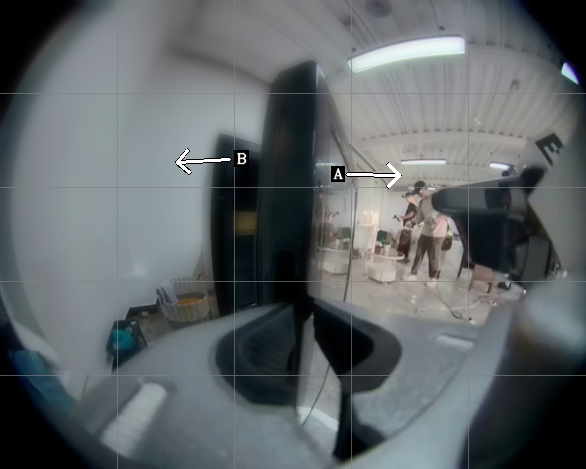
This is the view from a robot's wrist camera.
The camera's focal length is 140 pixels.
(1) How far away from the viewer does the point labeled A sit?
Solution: 412.0 centimeters
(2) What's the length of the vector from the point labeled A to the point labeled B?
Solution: 588.7 centimeters
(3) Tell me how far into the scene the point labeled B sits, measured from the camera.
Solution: 94.9 centimeters
